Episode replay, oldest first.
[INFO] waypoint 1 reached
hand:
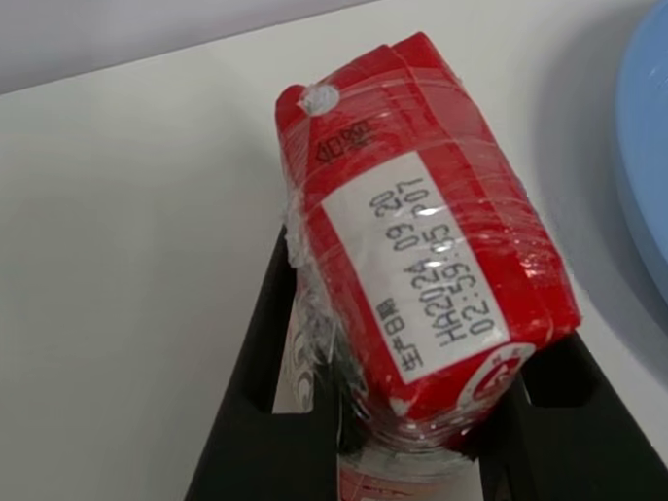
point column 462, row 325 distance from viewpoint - 7.4 cm
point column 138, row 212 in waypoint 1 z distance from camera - 16.7 cm
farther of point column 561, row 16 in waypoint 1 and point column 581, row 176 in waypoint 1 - point column 561, row 16 in waypoint 1
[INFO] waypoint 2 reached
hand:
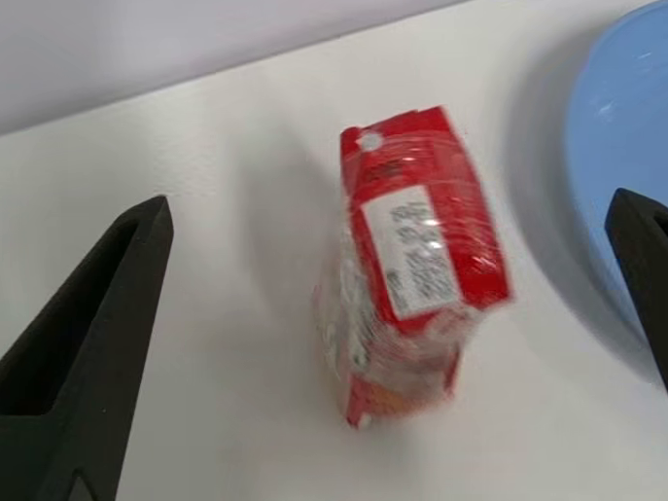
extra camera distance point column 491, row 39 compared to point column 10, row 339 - 8.3 cm
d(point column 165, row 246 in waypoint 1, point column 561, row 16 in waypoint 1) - 16.4 cm
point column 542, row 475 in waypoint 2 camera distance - 19.3 cm
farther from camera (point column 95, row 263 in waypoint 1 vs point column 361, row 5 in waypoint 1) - point column 361, row 5 in waypoint 1
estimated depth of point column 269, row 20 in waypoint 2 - 25.1 cm
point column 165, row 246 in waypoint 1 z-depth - 16.3 cm
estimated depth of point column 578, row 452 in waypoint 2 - 19.7 cm
